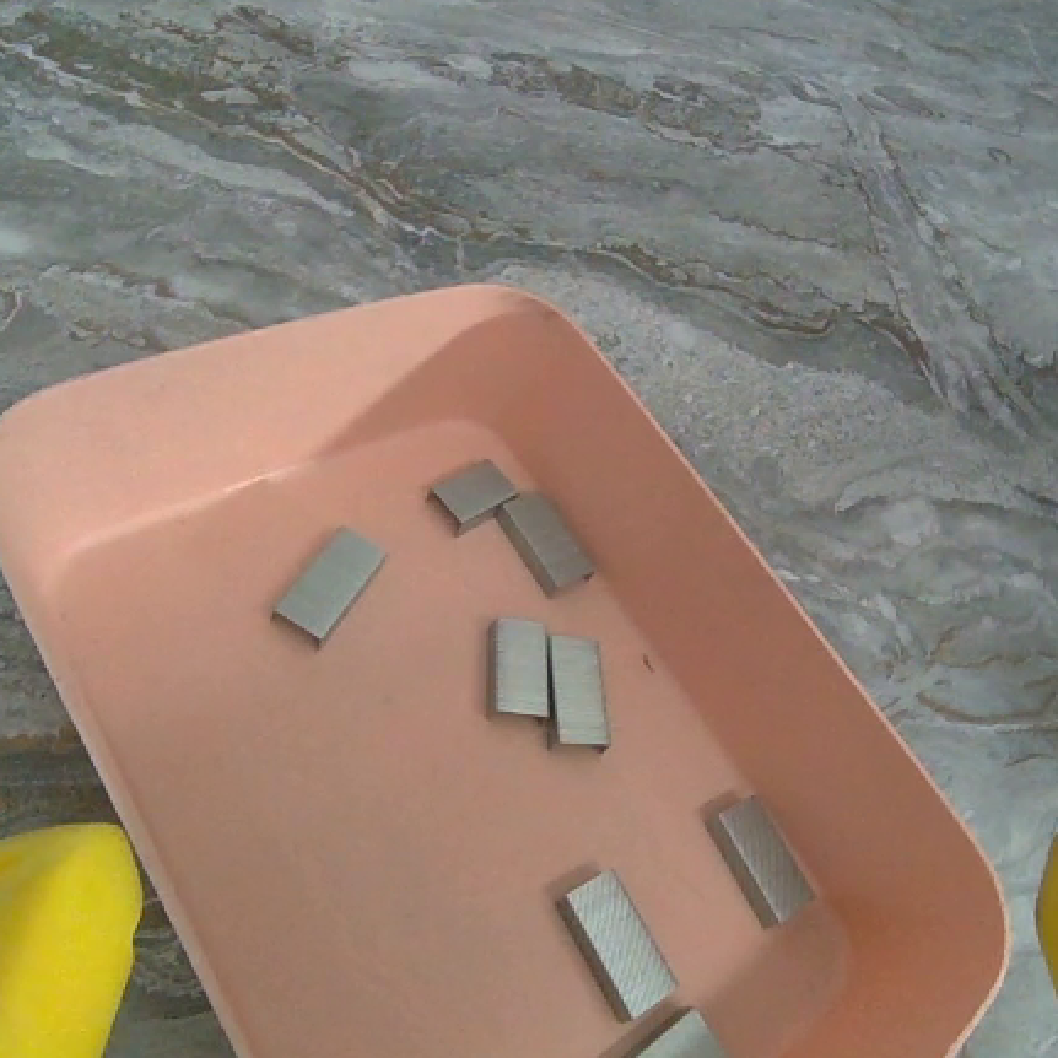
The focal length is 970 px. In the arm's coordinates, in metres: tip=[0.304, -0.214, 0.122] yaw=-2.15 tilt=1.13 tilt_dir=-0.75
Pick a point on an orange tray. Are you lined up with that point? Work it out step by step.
Orange tray: pixel (362, 848)
Where the gripper would land if it went straight down: (392, 1047)
Offset right in the picture: about -0.010 m
Offset up in the picture: about 0.034 m
Picture right, in the arm's axes = (cos(yaw), sin(yaw)) = (cos(-2.15), sin(-2.15)) = (-0.547, -0.837)
Picture up, in the arm's axes = (-sin(yaw), cos(yaw)) = (0.837, -0.547)
Move = offset right * picture right + offset up * picture up = -0.010 * (-0.547, -0.837) + 0.034 * (0.837, -0.547) = (0.034, -0.010) m
Goal = tip + move = (0.304, -0.214) + (0.034, -0.010) = (0.338, -0.224) m
Length of the move = sqrt(0.034^2 + (-0.010)^2) = 0.035 m
Lined up (within 0.02 m)? 0.035 >= 0.02, so no
